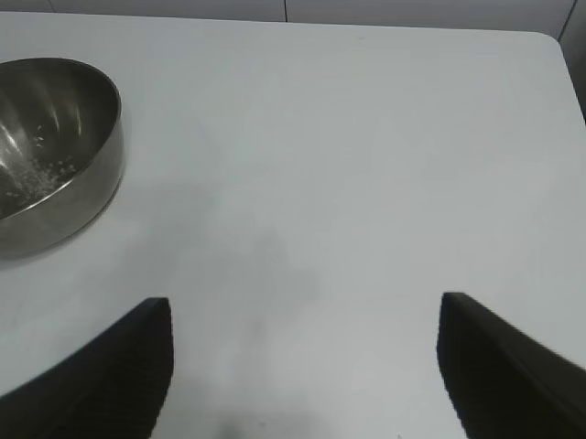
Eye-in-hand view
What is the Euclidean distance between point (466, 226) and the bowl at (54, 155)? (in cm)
38.1 centimeters.

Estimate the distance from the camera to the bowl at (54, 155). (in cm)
44.7 centimeters.

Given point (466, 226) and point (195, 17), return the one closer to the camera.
Point (466, 226).

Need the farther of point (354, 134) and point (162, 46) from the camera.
Point (162, 46).

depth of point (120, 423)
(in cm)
9.1 centimeters.

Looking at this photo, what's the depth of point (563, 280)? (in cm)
36.3 centimeters.

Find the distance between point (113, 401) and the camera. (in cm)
8.8 centimeters.

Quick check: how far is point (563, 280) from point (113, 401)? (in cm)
36.4 centimeters.

